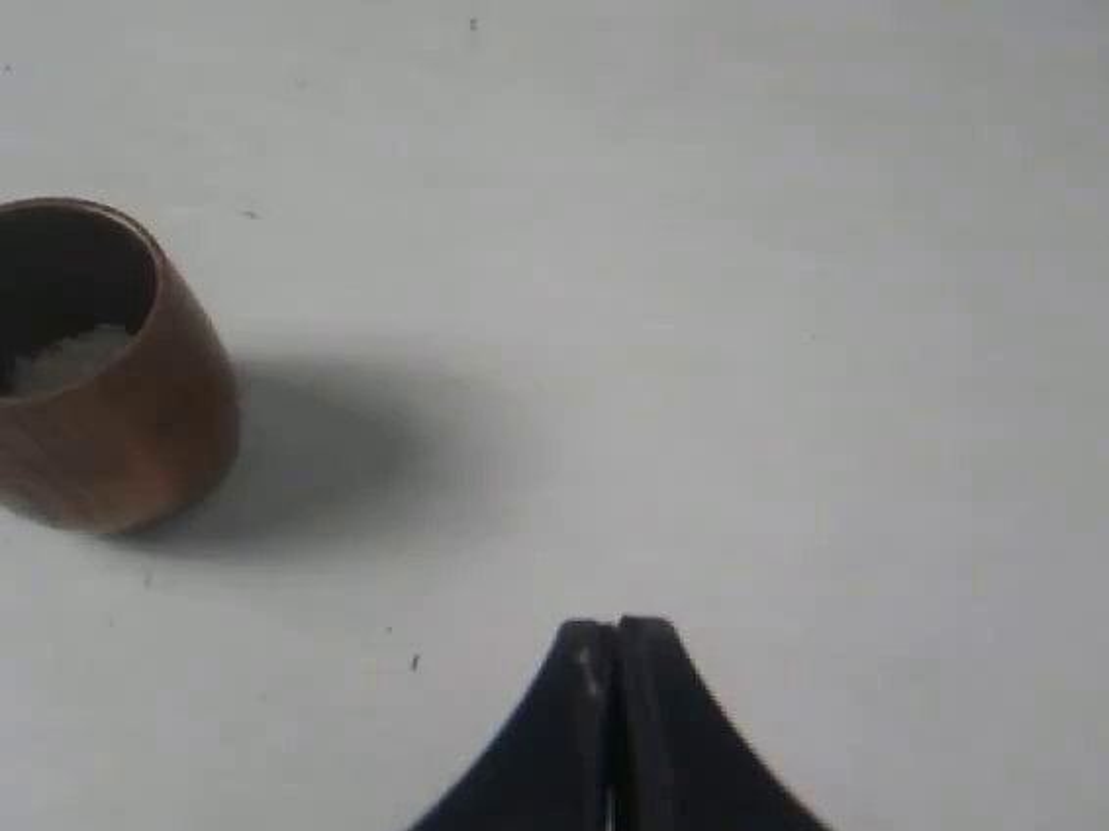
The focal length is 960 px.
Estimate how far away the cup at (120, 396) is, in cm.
27.0
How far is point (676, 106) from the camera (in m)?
0.426
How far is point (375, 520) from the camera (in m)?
0.309
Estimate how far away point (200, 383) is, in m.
0.269
